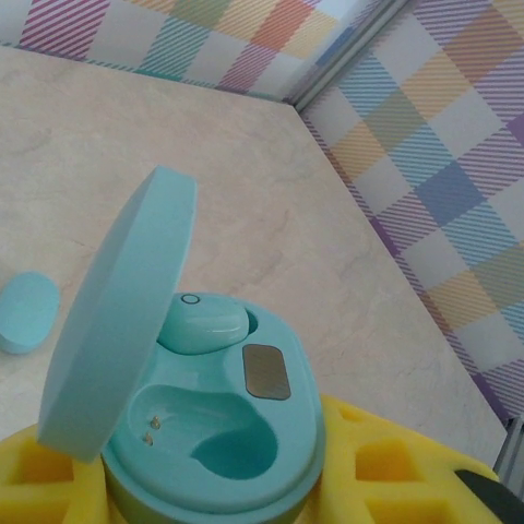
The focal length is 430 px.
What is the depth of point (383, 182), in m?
0.853
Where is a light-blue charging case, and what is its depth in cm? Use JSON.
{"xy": [205, 426], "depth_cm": 7.3}
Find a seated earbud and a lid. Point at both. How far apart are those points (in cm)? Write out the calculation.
Seated earbud: pixel (202, 324), depth ~ 8.6 cm
Lid: pixel (118, 313), depth ~ 5.4 cm
Gap across the image ~ 1.2 cm
Depth gap = 8.6 - 5.4 = 3.2 cm
Distance = sqrt(gap across the image**2 + depth gap**2) = sqrt(1.2**2 + 3.2**2) = 3.4 cm
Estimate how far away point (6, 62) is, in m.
0.454
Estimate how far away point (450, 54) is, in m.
0.742
